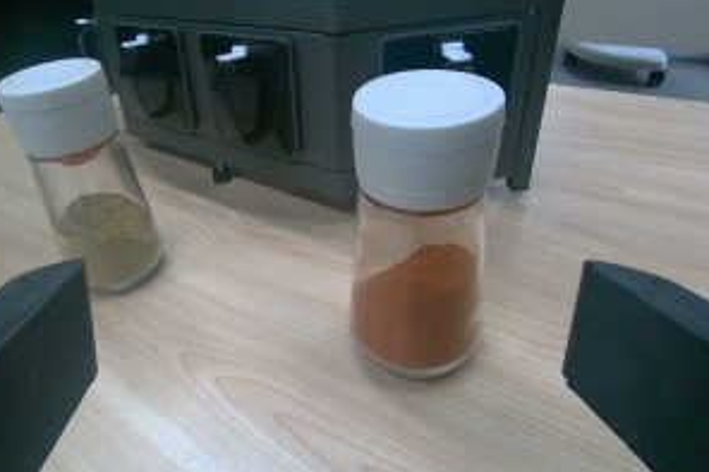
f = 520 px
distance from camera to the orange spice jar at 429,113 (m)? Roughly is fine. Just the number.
0.19
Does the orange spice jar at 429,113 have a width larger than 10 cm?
no
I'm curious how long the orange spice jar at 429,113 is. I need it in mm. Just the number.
142
